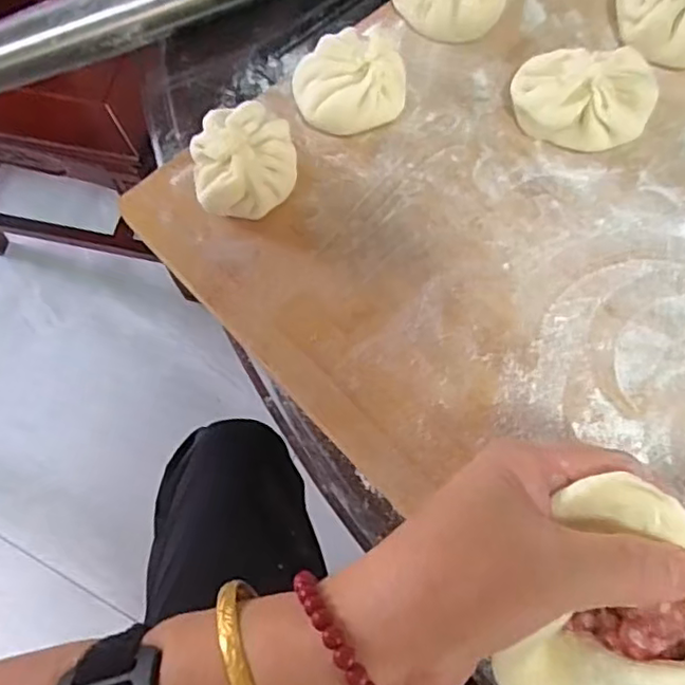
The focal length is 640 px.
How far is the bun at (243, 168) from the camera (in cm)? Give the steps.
Edge pixels: (249, 100), (249, 220)
Real span ≈ 5.9 cm
Apparent span = 220 - 100 = 120 px
Depth = focal length × real span / apparent span = 640 × 5.9 / 120 = 31.5 cm
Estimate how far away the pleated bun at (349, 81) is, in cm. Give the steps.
Edge pixels: (291, 81), (406, 81)
Real span ≈ 5.9 cm
Apparent span = 406 - 291 = 115 px
Depth = focal length × real span / apparent span = 640 × 5.9 / 115 = 32.8 cm
